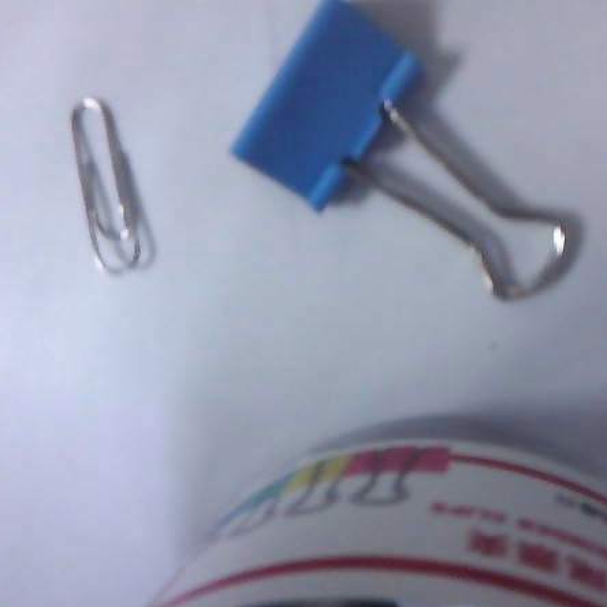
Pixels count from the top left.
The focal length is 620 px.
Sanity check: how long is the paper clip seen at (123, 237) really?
close to 28 millimetres
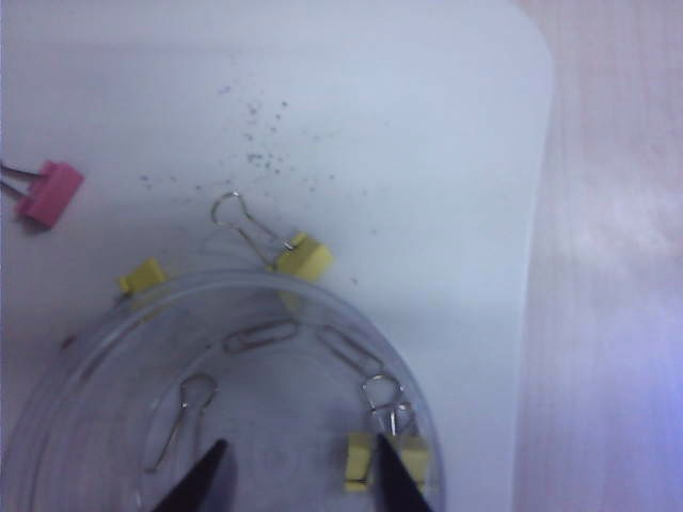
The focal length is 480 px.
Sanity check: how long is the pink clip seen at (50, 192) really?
close to 26 millimetres
